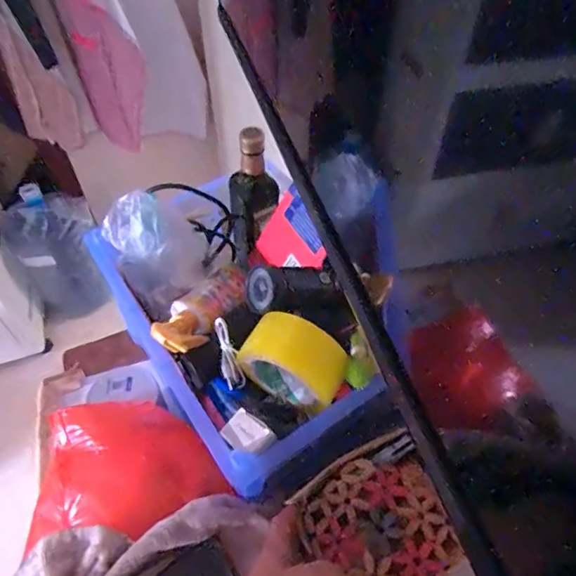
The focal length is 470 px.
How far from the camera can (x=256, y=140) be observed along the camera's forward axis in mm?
581

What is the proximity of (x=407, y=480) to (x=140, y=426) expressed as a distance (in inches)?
11.27

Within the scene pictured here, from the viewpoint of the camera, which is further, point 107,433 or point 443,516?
point 107,433

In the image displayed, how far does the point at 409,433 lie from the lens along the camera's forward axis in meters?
0.49

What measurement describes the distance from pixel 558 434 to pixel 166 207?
504 mm

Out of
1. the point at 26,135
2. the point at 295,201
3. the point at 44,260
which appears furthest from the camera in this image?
the point at 44,260

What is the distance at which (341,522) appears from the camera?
1.421ft

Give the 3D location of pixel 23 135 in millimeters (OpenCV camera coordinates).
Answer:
(-761, -437, 1351)

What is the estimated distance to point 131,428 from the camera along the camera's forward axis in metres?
0.51

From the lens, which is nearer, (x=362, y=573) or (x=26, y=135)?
(x=362, y=573)

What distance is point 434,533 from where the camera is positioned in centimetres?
41.8

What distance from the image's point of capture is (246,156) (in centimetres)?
59.6

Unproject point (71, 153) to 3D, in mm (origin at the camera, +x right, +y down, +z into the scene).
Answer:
(-733, -455, 1589)

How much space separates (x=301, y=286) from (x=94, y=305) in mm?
1381

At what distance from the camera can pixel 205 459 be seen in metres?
0.52

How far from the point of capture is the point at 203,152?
1.70 meters

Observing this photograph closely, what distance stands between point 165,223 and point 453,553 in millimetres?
463

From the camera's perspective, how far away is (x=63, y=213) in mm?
1497

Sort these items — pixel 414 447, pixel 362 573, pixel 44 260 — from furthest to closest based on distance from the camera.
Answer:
1. pixel 44 260
2. pixel 414 447
3. pixel 362 573

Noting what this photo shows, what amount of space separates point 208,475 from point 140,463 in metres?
0.08

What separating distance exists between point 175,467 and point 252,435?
143 mm

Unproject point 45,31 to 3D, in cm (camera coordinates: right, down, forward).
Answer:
(-54.5, -57.5, 105.4)

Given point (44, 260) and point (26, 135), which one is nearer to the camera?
point (26, 135)
